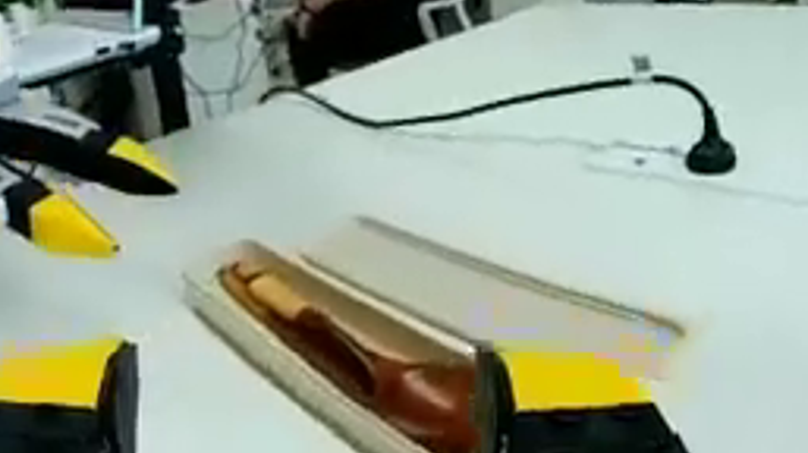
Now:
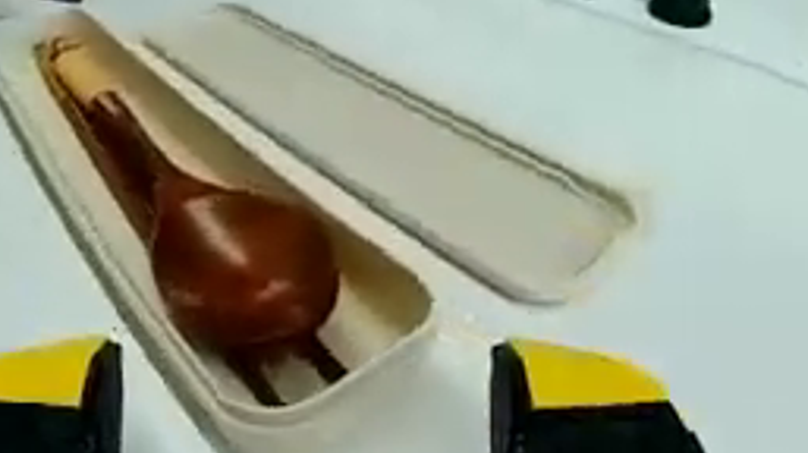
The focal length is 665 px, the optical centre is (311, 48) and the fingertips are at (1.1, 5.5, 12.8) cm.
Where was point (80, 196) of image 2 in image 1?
[306, 381]
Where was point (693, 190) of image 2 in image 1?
[741, 311]
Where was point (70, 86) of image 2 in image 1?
[269, 304]
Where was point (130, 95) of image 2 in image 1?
[322, 307]
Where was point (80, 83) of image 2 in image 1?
[279, 302]
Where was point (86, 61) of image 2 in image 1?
[275, 284]
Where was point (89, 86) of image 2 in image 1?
[288, 304]
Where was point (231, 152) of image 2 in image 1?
[408, 336]
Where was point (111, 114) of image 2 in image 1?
[314, 324]
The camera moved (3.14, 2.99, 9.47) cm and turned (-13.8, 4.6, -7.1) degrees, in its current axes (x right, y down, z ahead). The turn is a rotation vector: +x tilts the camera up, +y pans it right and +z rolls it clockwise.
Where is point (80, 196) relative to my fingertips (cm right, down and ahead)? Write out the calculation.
In image 1: (306, 381)
Lens distortion: large, but it has little effect on this depth
Corrected for the turn = (306, 381) rotated by (13.8, -4.6, 7.1) degrees = (226, 195)
Parallax in x = 226 - 80 = 146 px
Pixels from centre = 226 - 311 = -85 px
Depth = (focal length × move right - pixels from centre × move ahead) / parallax = (665 × 3.14 - (-85) × 9.47) / 146 = (2088.1 - (-804.95)) / 146 = 2893.05 / 146 = 19.8 cm
Right of the camera ≈ -7.4 cm
Down from the camera ≈ 4.7 cm
From the fingertips = (right, down, depth) - fingertips = (-7.4, 4.7, 19.8) - (1.1, 5.5, 12.8) = (-8.5, -0.8, 7.0) cm
If I closed now, would that point be between the fingertips? no
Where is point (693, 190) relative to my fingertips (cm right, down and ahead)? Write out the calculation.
In image 1: (741, 311)
Lens distortion: too large to triangulate
Depth by eye ≈ 18.9 cm
Right of the camera ≈ 12.6 cm
Down from the camera ≈ 4.7 cm
From the fingertips = (right, down, depth) - fingertips = (12.6, 4.7, 18.9) - (1.1, 5.5, 12.8) = (11.5, -0.8, 6.1) cm
If I closed now, would that point be between the fingertips? no
